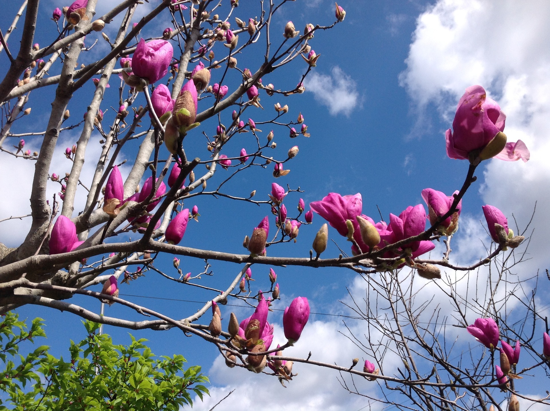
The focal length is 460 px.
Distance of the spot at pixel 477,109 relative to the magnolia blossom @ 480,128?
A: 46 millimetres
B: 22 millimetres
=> B
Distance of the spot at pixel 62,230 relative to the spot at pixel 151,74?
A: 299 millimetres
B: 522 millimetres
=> A
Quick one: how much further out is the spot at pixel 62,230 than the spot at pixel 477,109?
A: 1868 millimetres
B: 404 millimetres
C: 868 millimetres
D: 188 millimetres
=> D
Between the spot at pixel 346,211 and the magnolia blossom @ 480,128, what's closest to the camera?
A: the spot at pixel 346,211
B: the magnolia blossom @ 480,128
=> B
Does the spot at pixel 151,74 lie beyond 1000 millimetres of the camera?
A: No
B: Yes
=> A
